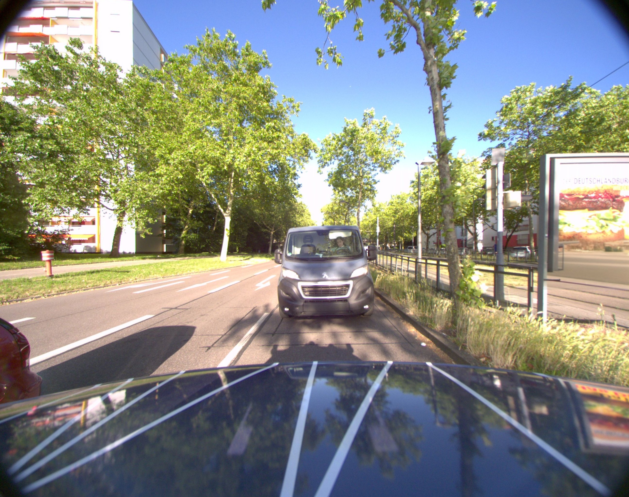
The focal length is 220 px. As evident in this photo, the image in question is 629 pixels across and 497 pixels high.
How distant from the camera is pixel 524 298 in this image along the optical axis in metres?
6.54

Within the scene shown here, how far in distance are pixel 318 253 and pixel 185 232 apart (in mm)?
31700

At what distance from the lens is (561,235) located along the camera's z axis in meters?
3.15

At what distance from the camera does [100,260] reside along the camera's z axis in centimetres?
1795

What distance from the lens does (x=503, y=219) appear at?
5481 millimetres

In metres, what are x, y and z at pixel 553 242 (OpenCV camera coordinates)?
(3.40, -0.12, 3.16)

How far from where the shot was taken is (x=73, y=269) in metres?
13.5

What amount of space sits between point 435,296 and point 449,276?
2.54m

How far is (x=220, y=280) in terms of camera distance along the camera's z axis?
41.4 feet

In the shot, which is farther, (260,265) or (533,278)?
(260,265)

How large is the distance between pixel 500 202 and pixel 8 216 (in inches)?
973

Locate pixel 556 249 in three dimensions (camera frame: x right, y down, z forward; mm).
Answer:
(3427, -19, 3149)

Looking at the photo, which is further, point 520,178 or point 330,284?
point 520,178

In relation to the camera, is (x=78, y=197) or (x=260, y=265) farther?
(x=260, y=265)

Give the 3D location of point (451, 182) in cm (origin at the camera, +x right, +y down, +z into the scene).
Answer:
(259, -130, 423)

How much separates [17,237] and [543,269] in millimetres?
24374

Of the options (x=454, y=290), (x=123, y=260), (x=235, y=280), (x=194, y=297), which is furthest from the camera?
(x=123, y=260)

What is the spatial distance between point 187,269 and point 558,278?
730 inches

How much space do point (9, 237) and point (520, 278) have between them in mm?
24433

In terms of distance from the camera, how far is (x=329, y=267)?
4.72 metres

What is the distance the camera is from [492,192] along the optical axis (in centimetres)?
568

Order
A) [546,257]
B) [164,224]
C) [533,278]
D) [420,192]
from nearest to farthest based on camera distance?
1. [546,257]
2. [533,278]
3. [420,192]
4. [164,224]

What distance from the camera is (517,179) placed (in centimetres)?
2025
